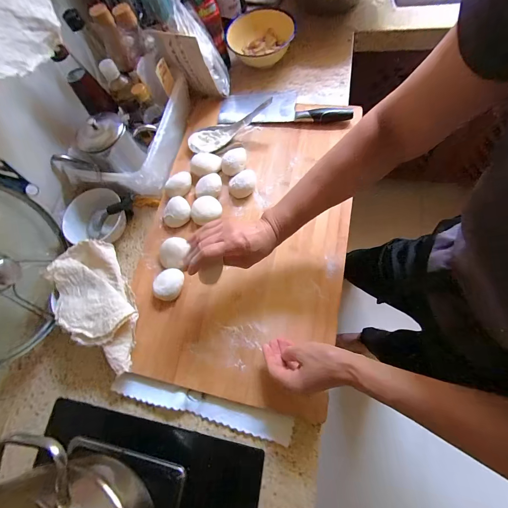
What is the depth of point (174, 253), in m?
0.522
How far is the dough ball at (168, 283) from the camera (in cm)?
51.4
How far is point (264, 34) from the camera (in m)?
0.639
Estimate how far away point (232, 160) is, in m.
0.562
